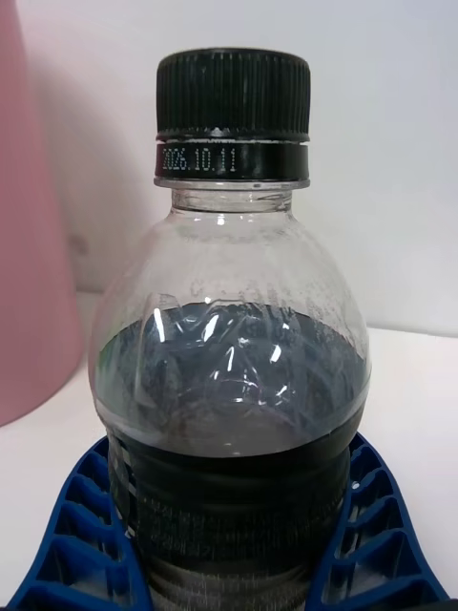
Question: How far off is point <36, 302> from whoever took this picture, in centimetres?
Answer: ~23.1 cm

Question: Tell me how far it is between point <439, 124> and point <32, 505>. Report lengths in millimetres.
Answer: ~340 mm

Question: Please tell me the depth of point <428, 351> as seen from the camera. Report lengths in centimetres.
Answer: ~32.0 cm

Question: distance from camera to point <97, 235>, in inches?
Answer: ~13.1 in

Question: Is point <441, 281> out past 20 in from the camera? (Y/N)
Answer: N

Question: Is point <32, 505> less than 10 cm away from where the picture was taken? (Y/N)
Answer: N

